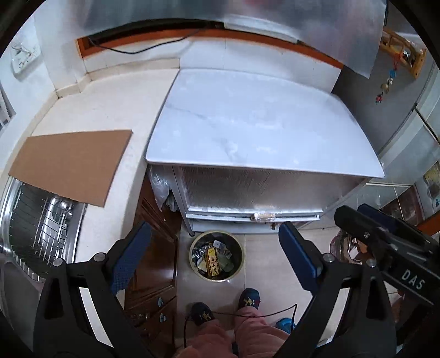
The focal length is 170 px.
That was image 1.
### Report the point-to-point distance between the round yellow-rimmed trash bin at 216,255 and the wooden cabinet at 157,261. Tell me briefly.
Best guess: 42.5 cm.

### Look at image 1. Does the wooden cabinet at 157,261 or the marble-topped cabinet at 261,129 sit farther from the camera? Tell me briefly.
It's the wooden cabinet.

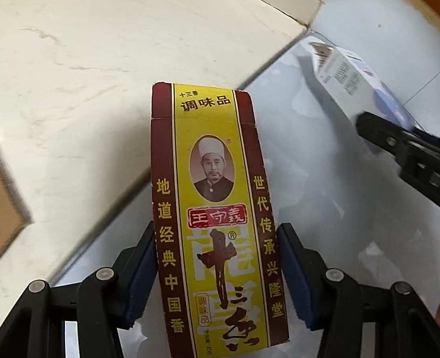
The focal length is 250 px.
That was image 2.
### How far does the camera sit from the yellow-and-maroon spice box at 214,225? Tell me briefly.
Its depth is about 10.4 cm.

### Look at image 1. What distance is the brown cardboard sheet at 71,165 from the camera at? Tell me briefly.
Depth: 27.9 cm.

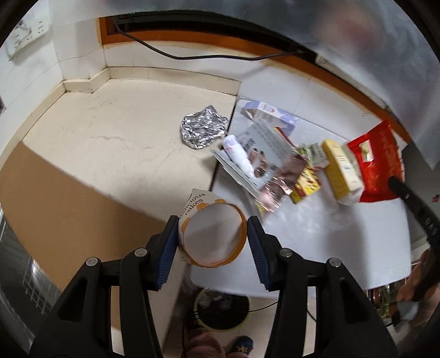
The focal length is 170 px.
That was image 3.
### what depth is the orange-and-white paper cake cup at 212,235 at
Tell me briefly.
Its depth is about 10.4 cm.

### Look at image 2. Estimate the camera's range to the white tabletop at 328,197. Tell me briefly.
Depth: 16.2 cm.

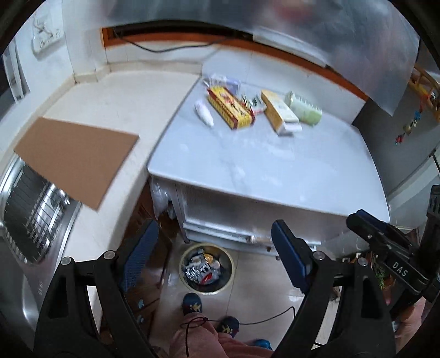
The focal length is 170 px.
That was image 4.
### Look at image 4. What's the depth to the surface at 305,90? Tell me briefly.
Somewhere near 45.1 cm.

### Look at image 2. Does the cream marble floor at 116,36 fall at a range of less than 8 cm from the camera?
No

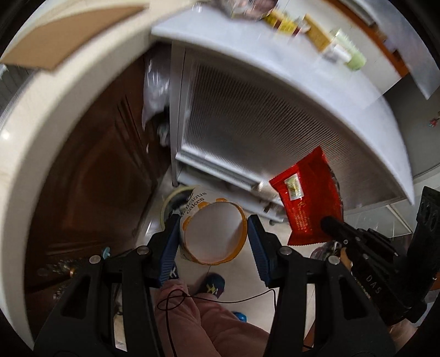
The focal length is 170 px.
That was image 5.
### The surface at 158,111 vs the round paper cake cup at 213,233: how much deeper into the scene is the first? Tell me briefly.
Something like 14.4 cm.

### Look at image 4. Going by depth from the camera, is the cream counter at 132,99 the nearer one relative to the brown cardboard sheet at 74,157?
No

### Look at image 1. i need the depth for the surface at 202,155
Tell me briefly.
The depth is 31.4 cm.

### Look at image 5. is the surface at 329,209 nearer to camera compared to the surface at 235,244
No

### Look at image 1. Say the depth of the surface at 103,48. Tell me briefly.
37.8 cm, roughly.

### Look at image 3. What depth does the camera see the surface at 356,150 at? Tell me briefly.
Roughly 18.6 cm.

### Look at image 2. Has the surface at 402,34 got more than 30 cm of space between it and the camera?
No

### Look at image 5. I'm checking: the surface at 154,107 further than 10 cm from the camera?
Yes

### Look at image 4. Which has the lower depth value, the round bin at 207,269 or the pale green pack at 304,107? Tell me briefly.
That would be the pale green pack.

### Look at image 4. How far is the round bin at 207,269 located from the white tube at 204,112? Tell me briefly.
Estimated: 75.0 cm.

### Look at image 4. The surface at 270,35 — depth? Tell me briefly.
It's about 31.7 cm away.

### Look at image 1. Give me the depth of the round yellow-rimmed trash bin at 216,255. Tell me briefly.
Roughly 81.8 cm from the viewpoint.

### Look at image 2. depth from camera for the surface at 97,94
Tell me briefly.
It's 15.9 cm away.

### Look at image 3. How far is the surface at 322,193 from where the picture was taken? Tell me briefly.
I'd say 27.6 cm.

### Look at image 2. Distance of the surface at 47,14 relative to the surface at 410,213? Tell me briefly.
Somewhere around 43.0 cm.

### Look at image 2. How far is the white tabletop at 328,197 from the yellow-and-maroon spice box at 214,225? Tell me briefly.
roughly 9.7 cm

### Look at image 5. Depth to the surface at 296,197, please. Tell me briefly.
I'd estimate 17.7 cm.

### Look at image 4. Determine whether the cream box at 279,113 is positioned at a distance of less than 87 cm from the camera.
Yes

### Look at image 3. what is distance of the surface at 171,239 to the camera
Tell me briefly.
About 9.1 cm.

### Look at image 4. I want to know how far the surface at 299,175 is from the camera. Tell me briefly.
I'd say 32.1 cm.

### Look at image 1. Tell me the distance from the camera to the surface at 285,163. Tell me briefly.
Roughly 31.6 cm from the viewpoint.

